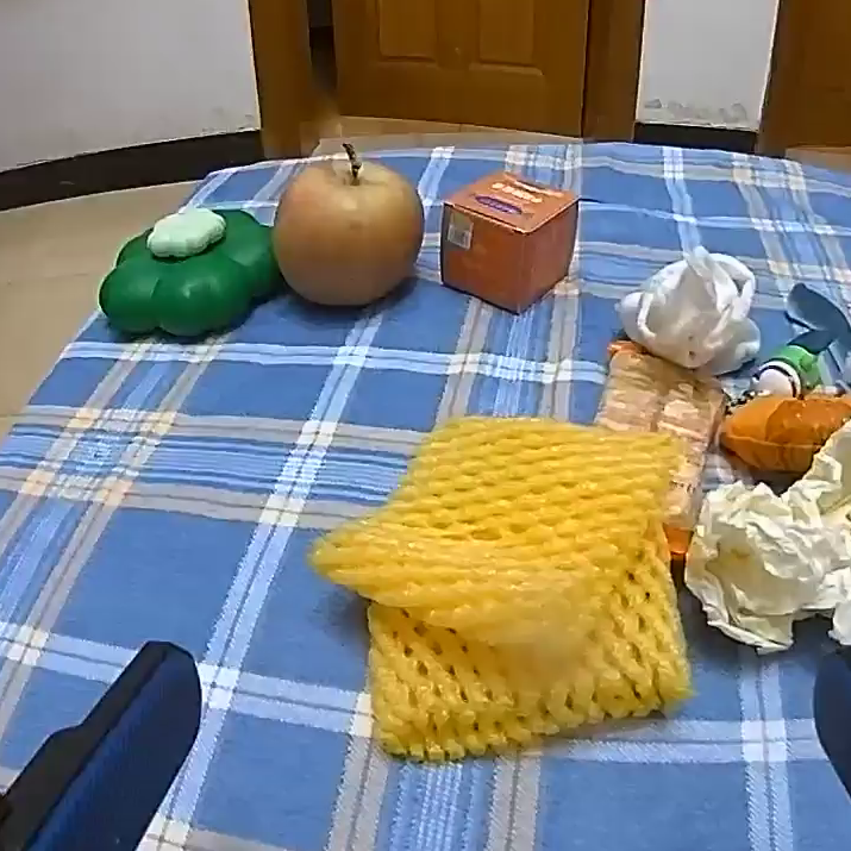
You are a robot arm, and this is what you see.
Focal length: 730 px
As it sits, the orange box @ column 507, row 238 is 4.4 centimeters tall.
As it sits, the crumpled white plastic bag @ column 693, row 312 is 4.8 centimeters tall.
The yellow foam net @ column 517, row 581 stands 4.1 centimeters high.
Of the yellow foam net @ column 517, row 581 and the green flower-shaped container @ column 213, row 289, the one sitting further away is the green flower-shaped container.
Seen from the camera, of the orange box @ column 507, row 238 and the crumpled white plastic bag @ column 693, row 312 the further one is the orange box.
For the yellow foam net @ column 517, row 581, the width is 8.0 centimeters.
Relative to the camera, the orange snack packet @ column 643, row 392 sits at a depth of 25.4 centimeters.
